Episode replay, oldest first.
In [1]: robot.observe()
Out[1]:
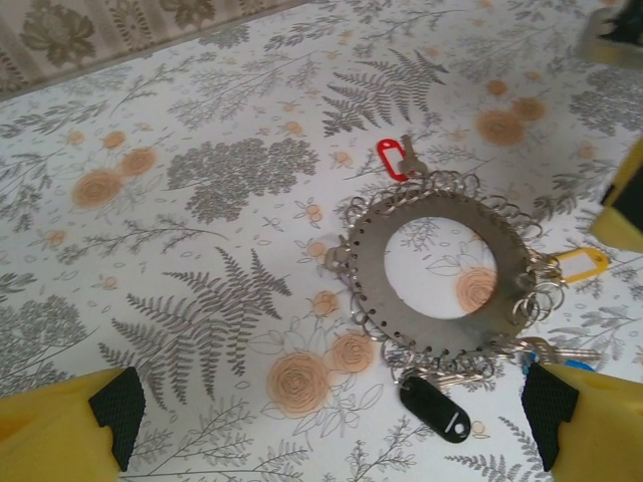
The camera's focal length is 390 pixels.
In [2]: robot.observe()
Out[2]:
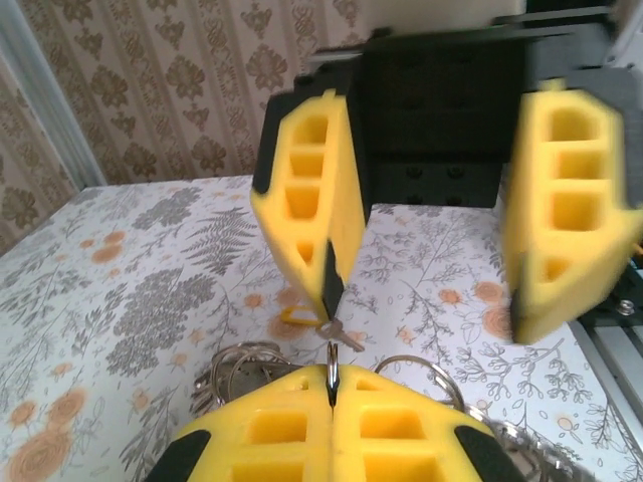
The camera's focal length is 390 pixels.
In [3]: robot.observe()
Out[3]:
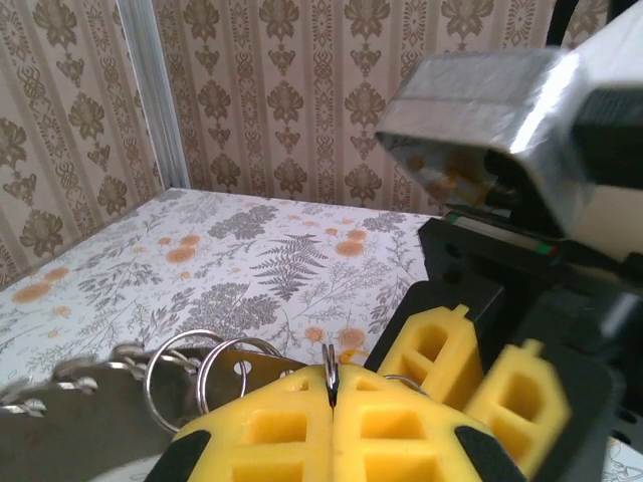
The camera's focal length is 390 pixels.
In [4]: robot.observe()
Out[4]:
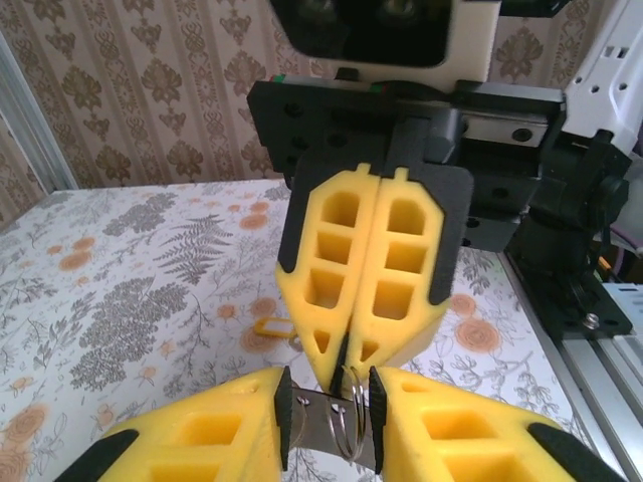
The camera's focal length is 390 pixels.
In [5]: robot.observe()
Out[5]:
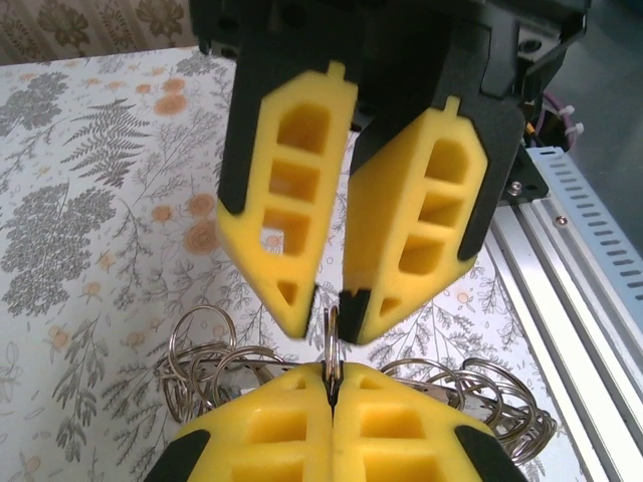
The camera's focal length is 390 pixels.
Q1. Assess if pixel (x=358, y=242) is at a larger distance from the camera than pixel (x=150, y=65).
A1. no

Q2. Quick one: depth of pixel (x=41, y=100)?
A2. about 499 mm

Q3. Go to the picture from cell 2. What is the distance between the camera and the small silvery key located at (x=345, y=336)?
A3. about 363 mm

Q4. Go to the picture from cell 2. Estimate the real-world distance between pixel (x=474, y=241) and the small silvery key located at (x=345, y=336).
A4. about 201 mm

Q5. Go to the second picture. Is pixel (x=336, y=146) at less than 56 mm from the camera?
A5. no

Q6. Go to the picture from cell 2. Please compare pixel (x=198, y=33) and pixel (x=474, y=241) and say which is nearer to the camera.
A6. pixel (x=474, y=241)

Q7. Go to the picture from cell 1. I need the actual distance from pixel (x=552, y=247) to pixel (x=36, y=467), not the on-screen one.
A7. about 331 mm

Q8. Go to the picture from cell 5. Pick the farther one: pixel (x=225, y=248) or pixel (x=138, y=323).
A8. pixel (x=138, y=323)

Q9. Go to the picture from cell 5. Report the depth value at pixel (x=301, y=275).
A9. about 92 mm

